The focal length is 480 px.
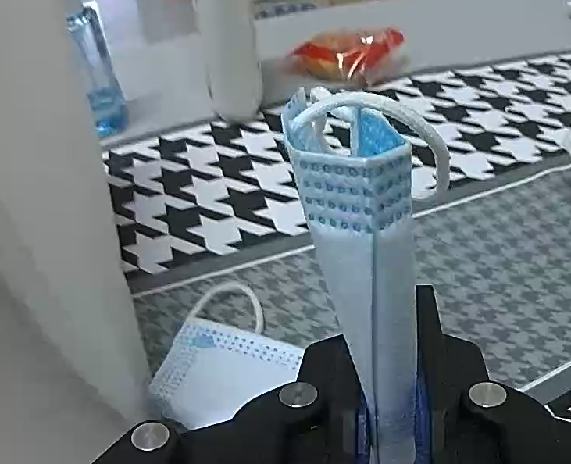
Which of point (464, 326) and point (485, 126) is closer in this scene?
point (464, 326)

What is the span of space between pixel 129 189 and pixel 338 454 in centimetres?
23.5

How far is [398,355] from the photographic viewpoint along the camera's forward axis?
0.274 feet

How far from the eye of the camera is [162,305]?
216mm

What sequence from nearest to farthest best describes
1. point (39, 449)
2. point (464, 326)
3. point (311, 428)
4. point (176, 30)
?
1. point (311, 428)
2. point (39, 449)
3. point (464, 326)
4. point (176, 30)

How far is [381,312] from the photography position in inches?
3.23

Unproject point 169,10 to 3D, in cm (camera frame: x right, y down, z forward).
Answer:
(-75.3, -128.6, 262.7)

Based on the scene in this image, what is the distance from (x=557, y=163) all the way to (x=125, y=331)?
0.244m

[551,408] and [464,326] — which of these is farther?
[464,326]

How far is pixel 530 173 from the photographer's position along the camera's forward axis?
24.4 cm

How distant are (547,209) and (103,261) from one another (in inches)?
8.34

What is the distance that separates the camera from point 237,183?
0.879 ft

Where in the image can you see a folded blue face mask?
(367, 227)

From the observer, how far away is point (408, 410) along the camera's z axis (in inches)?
3.45

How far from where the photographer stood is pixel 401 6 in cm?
43.1

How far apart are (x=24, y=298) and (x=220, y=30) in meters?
0.215

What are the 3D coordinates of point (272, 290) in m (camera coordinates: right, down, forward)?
(-0.006, 0.026, 0.215)

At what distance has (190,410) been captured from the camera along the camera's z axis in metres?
0.165
